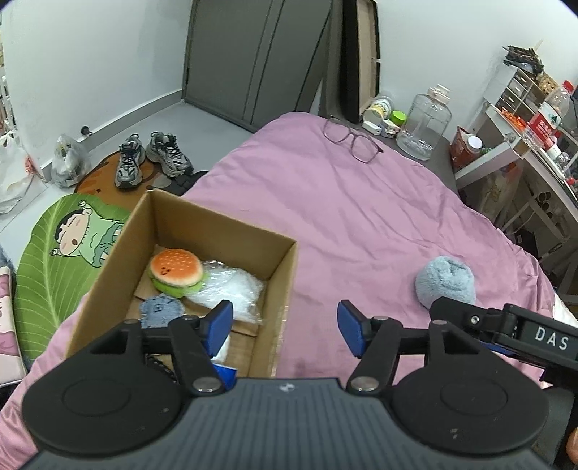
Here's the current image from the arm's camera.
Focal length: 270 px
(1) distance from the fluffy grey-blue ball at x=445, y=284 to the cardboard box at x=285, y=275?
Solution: 9.0 in
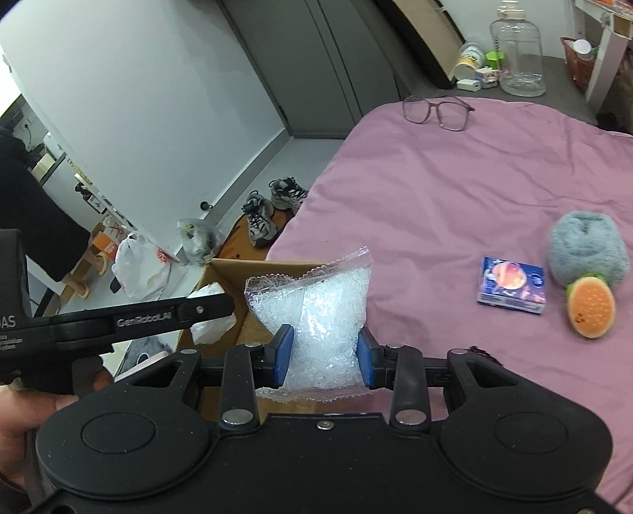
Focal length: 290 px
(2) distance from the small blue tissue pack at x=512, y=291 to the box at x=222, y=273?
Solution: 11.9 in
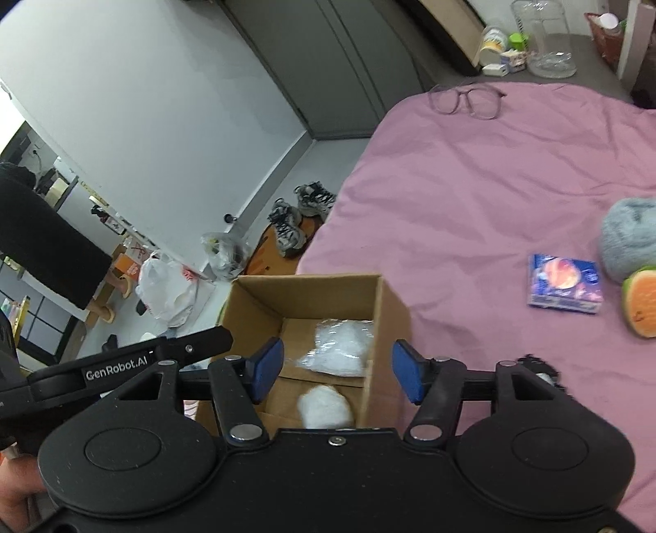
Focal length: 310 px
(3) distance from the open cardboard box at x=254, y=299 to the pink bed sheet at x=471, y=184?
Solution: 11.2 in
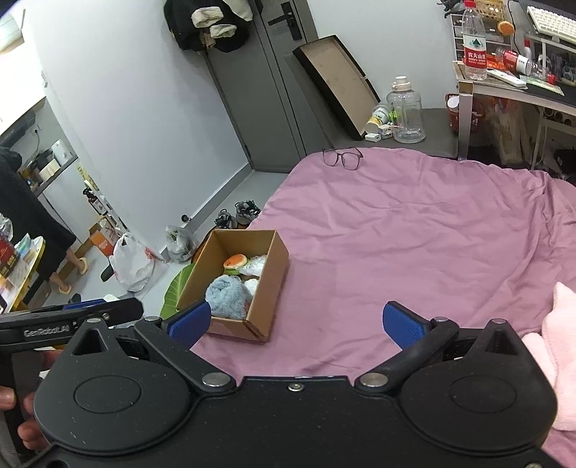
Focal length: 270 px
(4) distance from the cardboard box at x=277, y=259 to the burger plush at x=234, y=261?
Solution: 4.2 in
